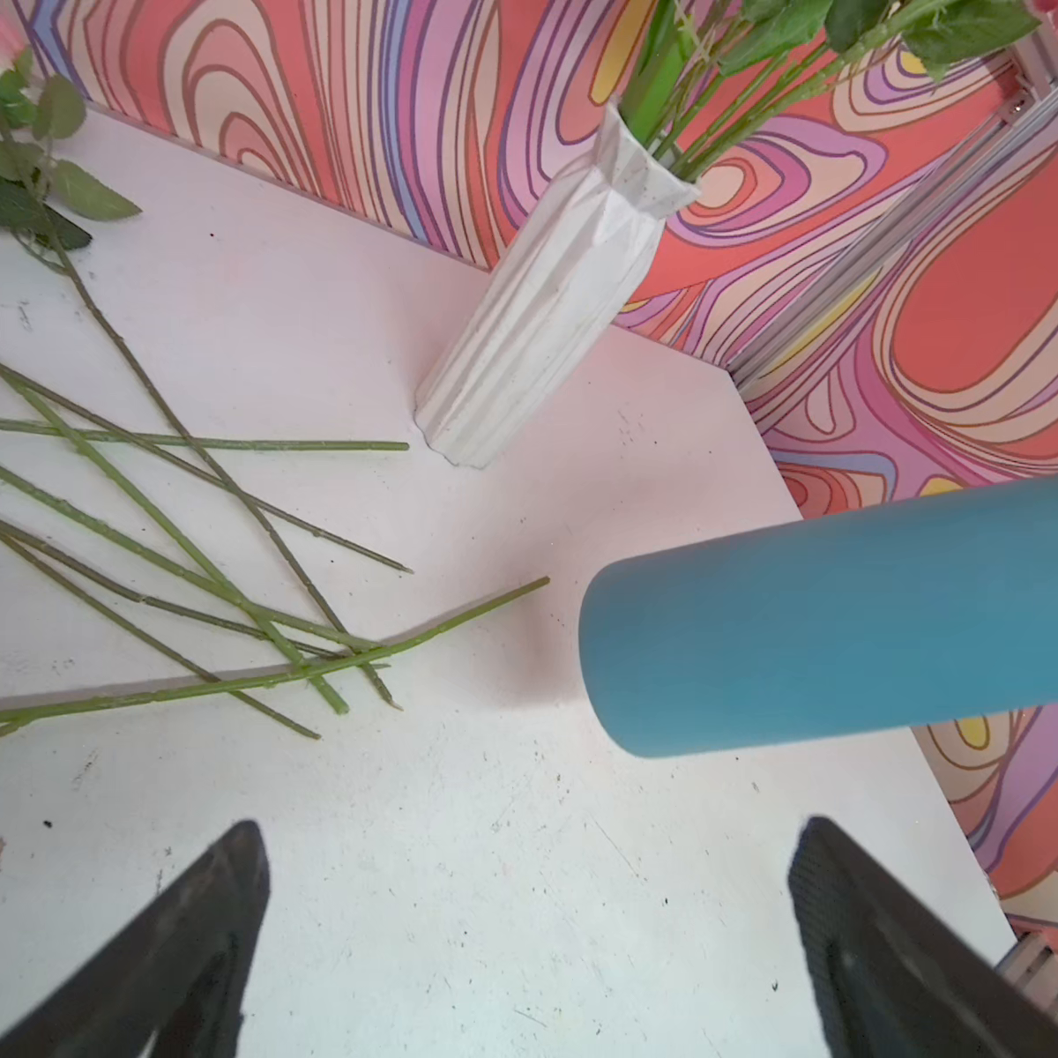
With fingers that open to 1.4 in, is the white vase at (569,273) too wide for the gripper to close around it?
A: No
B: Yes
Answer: B
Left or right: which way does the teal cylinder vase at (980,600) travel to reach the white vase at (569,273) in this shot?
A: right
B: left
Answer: B
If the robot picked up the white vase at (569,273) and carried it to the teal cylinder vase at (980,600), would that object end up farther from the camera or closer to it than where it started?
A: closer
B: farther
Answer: A
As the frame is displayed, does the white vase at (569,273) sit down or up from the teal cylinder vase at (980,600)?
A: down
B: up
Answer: B
